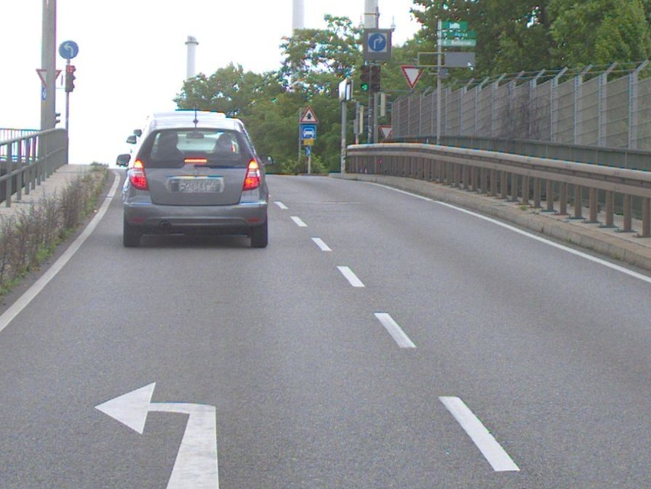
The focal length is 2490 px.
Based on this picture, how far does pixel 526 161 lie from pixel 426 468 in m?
31.6

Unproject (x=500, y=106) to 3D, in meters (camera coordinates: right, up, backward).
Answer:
(3.80, 2.96, -53.96)

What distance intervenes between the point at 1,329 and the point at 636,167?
18.9 metres

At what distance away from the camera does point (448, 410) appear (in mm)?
14088

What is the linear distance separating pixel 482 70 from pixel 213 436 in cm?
5126

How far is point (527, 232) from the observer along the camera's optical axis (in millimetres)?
34461

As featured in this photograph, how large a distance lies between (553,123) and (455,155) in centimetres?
705

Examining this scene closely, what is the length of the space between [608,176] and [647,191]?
355cm

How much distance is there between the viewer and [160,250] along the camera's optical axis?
29.4 metres

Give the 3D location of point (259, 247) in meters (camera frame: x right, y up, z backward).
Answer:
(-0.80, -0.04, -29.96)

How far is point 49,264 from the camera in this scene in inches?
974

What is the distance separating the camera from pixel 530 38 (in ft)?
199

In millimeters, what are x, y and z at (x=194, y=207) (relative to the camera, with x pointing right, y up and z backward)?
(-1559, 434, -29522)

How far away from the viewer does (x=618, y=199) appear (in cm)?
3438

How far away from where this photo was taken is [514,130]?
5153 cm

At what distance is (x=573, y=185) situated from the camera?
38308mm

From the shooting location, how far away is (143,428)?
13133 millimetres
